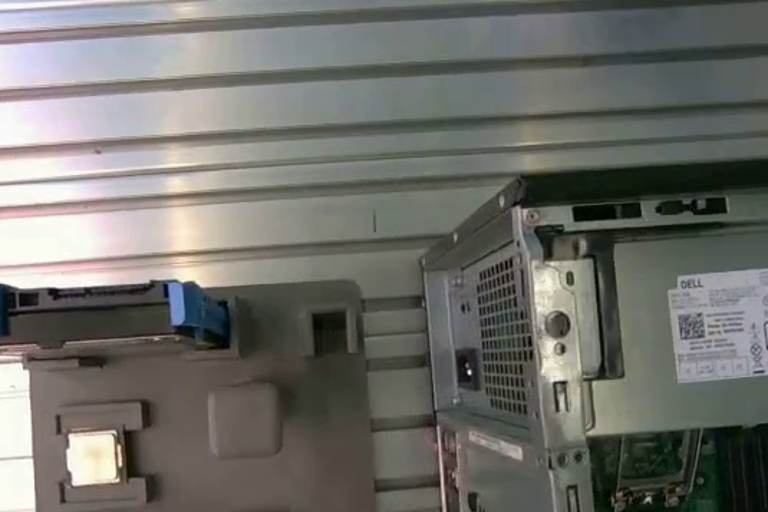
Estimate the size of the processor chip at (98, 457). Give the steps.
Real size ≈ 3.5 cm
Edges: (66, 460), (122, 455)
Size in pixels = √((122 − 66)² + (460 − 455)²) = 56 px
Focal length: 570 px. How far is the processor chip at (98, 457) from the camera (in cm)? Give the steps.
Distance from the camera = focal length × real size / size in pixels = 570 × 3.5 / 56 = 35.6 cm
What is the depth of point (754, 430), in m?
0.358
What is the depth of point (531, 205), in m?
0.214
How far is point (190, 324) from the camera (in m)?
0.216
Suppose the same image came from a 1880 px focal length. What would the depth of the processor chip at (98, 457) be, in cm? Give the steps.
Distance from the camera = focal length × real size / size in pixels = 1880 × 3.5 / 56 = 117.5 cm
